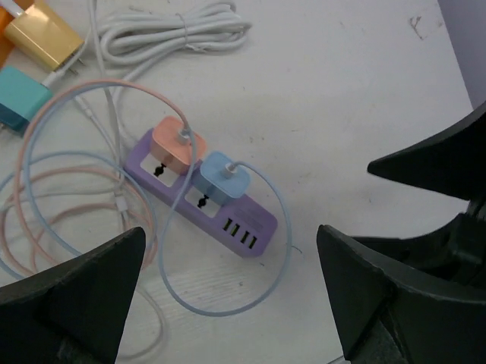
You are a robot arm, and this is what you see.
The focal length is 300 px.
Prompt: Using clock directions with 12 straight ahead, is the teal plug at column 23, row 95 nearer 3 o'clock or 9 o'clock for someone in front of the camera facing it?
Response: 3 o'clock

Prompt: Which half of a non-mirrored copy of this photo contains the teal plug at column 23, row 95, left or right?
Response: left

